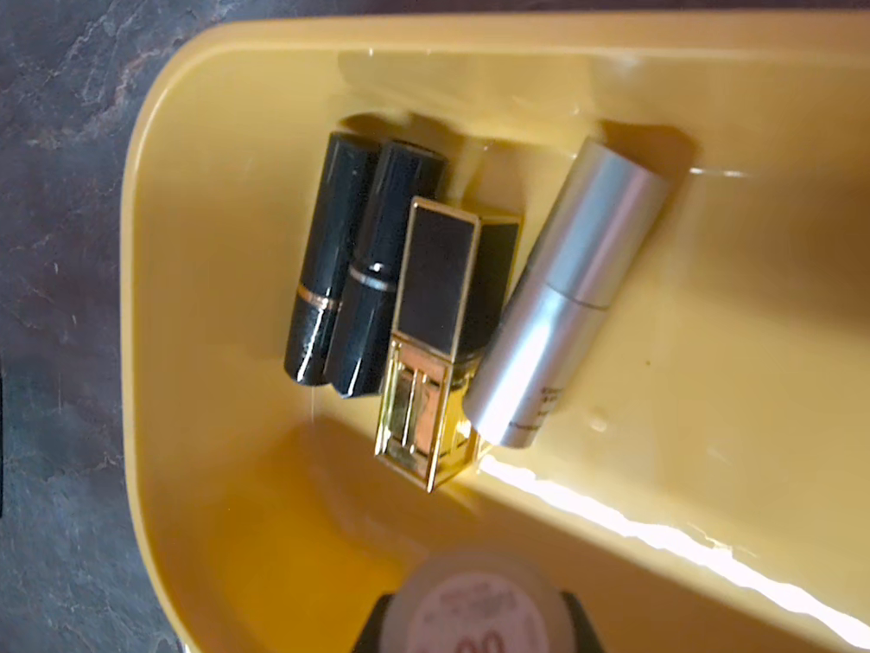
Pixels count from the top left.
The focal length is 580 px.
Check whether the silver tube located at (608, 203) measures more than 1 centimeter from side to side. Yes
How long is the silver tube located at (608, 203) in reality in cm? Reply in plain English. Roughly 7.4 centimeters at its longest.
